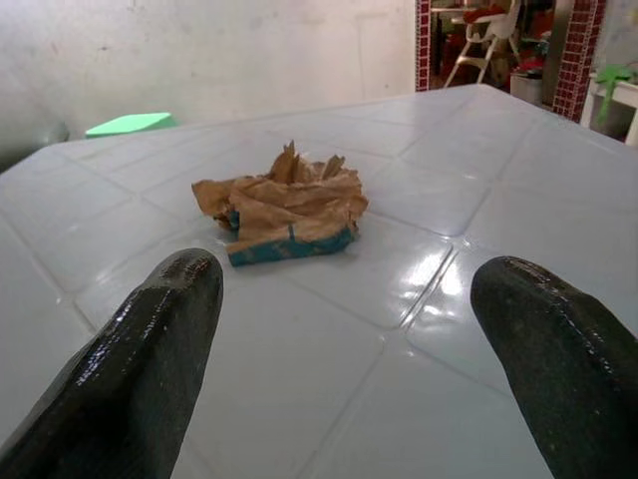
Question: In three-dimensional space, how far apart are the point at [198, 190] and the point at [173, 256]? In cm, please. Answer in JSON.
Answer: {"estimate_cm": 27.5}

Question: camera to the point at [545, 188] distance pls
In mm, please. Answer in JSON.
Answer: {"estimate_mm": 356}

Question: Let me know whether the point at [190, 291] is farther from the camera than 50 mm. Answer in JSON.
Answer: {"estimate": true}

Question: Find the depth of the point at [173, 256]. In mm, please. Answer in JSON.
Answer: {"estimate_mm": 95}

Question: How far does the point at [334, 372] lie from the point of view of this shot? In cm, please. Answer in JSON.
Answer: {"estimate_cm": 20.5}

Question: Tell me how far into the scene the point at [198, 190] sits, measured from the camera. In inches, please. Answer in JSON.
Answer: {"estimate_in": 14.0}

